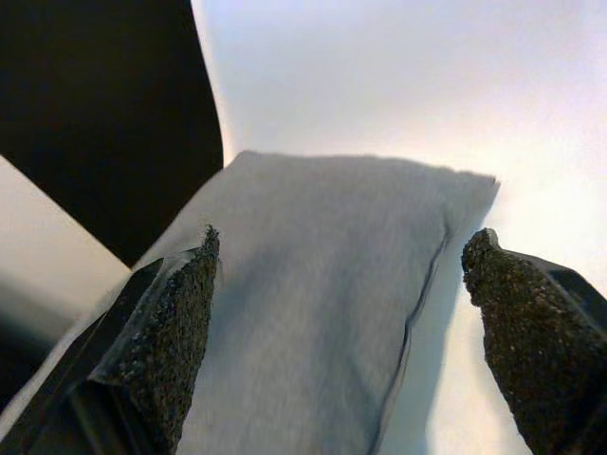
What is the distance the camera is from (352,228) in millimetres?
293

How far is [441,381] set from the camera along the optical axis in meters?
0.25

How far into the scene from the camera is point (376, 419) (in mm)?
210

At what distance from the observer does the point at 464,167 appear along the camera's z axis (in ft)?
1.13

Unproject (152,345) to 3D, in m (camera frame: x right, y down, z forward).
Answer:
(-0.026, 0.021, 0.066)

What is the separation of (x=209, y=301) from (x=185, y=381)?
0.02 m

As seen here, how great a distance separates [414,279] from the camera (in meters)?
0.26

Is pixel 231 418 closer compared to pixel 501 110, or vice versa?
pixel 231 418

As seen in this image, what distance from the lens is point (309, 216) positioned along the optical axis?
31.0 centimetres

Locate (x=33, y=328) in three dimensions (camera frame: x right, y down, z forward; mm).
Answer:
(-603, 236, 855)

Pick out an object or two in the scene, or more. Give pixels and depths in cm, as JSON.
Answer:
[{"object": "pillow", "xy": [314, 284], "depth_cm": 25.4}]

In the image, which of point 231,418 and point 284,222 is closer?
point 231,418

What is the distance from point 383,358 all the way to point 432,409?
5.2cm

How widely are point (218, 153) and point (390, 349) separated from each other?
14.38 inches

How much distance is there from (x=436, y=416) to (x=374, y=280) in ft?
0.30

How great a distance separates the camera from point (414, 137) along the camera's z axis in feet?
1.19

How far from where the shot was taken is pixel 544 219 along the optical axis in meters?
0.30

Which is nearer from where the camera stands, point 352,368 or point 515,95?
point 352,368
